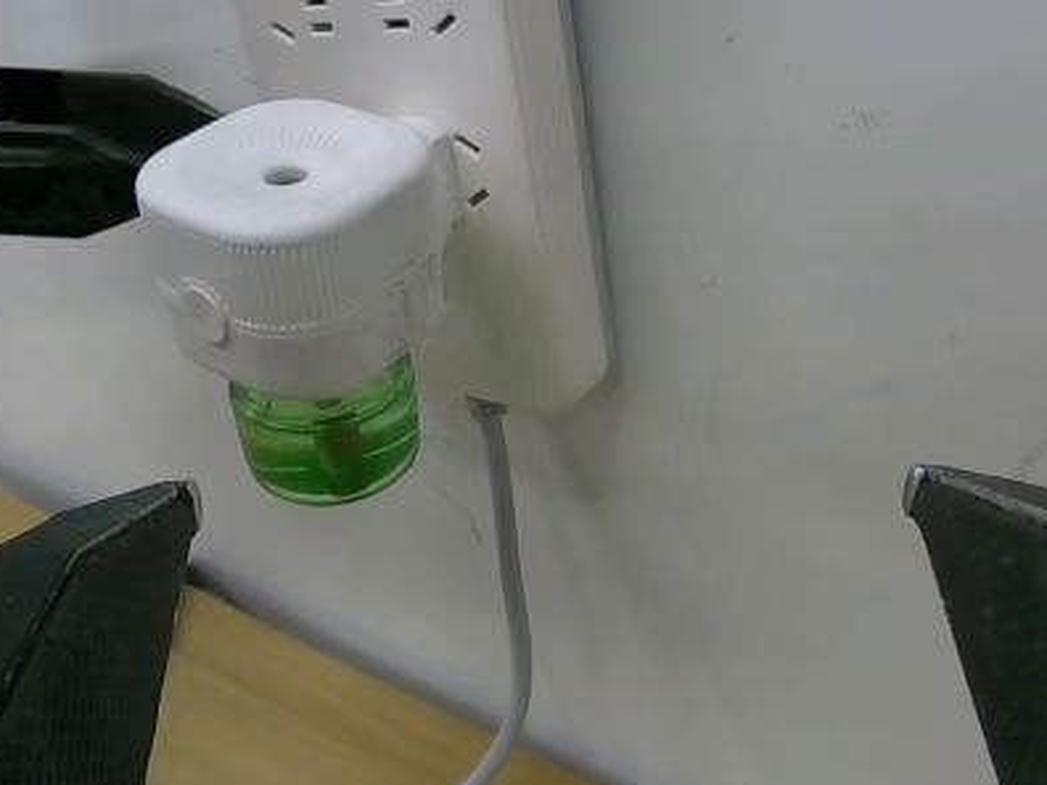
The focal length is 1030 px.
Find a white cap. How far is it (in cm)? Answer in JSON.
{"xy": [300, 218], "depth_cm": 19.3}
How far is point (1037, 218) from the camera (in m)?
0.207
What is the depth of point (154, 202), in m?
0.198
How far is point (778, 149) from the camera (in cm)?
23.3
